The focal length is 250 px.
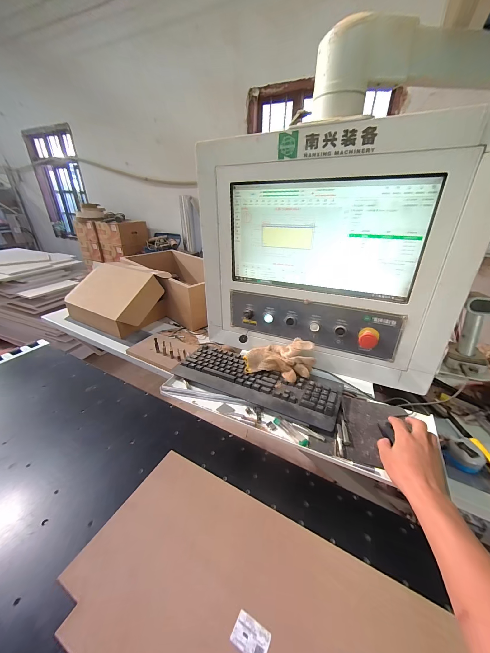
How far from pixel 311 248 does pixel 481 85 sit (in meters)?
0.50

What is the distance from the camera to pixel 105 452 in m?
0.75

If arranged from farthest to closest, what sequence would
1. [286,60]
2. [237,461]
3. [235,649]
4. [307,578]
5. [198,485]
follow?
[286,60]
[237,461]
[198,485]
[307,578]
[235,649]

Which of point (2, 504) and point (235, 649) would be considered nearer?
point (235, 649)

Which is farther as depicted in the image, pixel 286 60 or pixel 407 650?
pixel 286 60

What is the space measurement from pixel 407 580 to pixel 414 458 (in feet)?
0.96

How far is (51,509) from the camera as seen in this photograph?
2.041 ft

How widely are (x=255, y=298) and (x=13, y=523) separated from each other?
82.7 cm

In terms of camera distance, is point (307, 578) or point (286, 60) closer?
point (307, 578)

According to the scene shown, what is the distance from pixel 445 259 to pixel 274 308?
381 mm

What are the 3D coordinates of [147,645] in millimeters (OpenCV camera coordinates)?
(-166, 545, 419)

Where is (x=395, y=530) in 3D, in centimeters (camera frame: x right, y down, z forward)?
(35.0, 47.3, 57.0)

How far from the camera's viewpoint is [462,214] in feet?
1.45

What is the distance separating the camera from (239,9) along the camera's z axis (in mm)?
1719

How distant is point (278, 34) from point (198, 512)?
2.83 m

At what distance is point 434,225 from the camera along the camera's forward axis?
46.9 centimetres

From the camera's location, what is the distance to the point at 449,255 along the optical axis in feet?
1.55

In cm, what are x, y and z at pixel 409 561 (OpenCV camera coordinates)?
(34.5, 49.2, 51.5)

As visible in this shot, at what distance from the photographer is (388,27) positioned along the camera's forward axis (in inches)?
17.76

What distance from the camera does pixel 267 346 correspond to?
0.73m

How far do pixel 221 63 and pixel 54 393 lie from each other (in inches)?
102.84

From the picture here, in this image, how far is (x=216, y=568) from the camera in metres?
0.50

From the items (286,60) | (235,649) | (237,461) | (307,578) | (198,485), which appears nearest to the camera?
(235,649)
